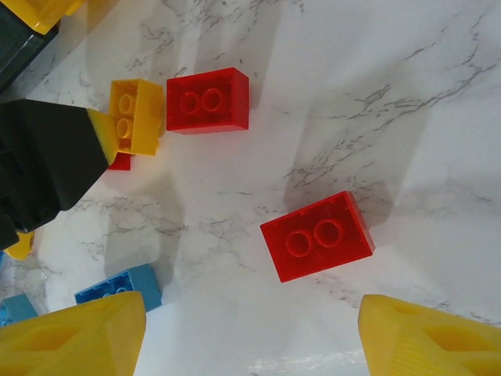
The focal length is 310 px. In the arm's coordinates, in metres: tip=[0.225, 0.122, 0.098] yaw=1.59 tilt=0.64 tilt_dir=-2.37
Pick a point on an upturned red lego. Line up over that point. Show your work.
Upturned red lego: at (317, 235)
Where the gripper would land: (312, 266)
Error right in the image ≈ 0.002 m
Error up in the image ≈ 0.015 m
Image right, in the arm's axes = (cos(yaw), sin(yaw)) = (cos(1.59), sin(1.59)) = (-0.019, 1.000)
Image up, in the arm's axes = (-sin(yaw), cos(yaw)) = (-1.000, -0.019)
Move = error right × image right + error up × image up = 0.002 × (-0.019, 1.000) + 0.015 × (-1.000, -0.019) = (-0.015, 0.002) m
New position = tip + move = (0.225, 0.122) + (-0.015, 0.002) = (0.210, 0.124) m
Length of the move = √((-0.015)² + 0.002²) = 0.015 m
Already lined up (within 0.02 m)? 0.015 < 0.02, so yes
